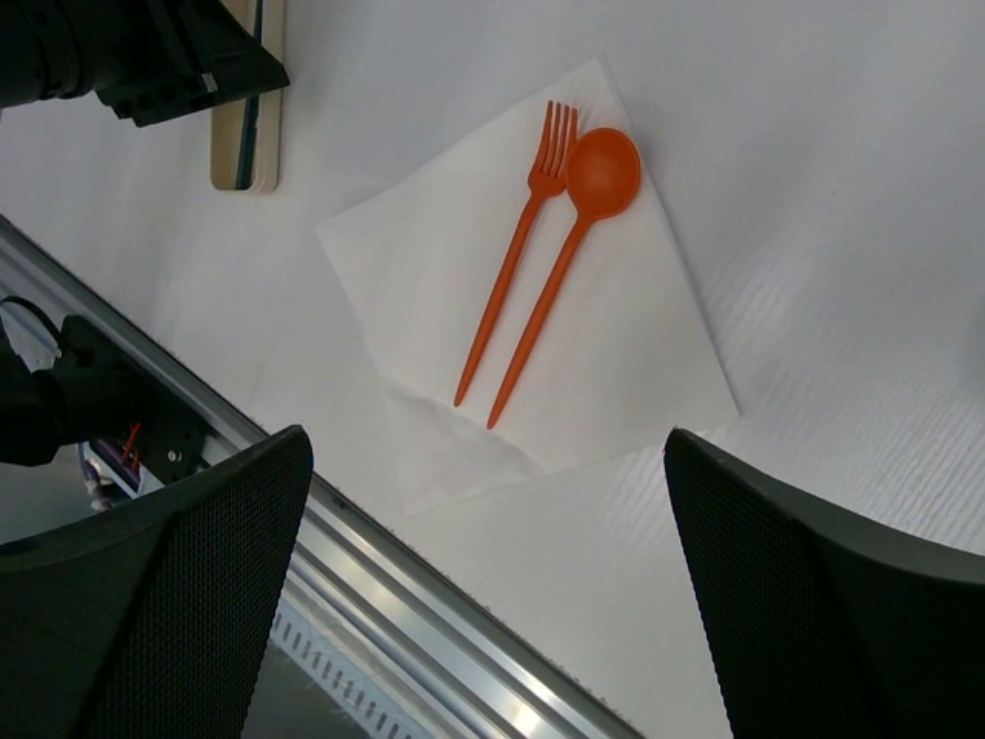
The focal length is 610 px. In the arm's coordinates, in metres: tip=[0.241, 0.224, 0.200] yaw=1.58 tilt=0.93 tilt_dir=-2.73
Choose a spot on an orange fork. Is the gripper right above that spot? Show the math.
Orange fork: at (545, 180)
Going straight down, the gripper lands at: (655, 388)
Offset right in the picture ≈ -0.059 m
Offset up in the picture ≈ 0.111 m
Picture right, in the arm's axes = (cos(yaw), sin(yaw)) = (cos(1.58), sin(1.58)) = (-0.009, 1.000)
Picture up, in the arm's axes = (-sin(yaw), cos(yaw)) = (-1.000, -0.009)
Move = offset right × picture right + offset up × picture up = -0.059 × (-0.009, 1.000) + 0.111 × (-1.000, -0.009) = (-0.110, -0.060) m
New position = tip + move = (0.241, 0.224) + (-0.110, -0.060) = (0.131, 0.164) m
Distance to move = √((-0.110)² + (-0.060)²) = 0.125 m
Lined up (within 0.02 m)? 0.125 ≥ 0.02, so no
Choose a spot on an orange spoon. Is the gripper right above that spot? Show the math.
Orange spoon: at (604, 165)
Going straight down, the gripper lands at: (655, 388)
Offset right in the picture ≈ -0.023 m
Offset up in the picture ≈ 0.112 m
Picture right, in the arm's axes = (cos(yaw), sin(yaw)) = (cos(1.58), sin(1.58)) = (-0.009, 1.000)
Picture up, in the arm's axes = (-sin(yaw), cos(yaw)) = (-1.000, -0.009)
Move = offset right × picture right + offset up × picture up = -0.023 × (-0.009, 1.000) + 0.112 × (-1.000, -0.009) = (-0.112, -0.024) m
New position = tip + move = (0.241, 0.224) + (-0.112, -0.024) = (0.129, 0.200) m
Distance to move = √((-0.112)² + (-0.024)²) = 0.115 m
Lined up (within 0.02 m)? 0.115 ≥ 0.02, so no
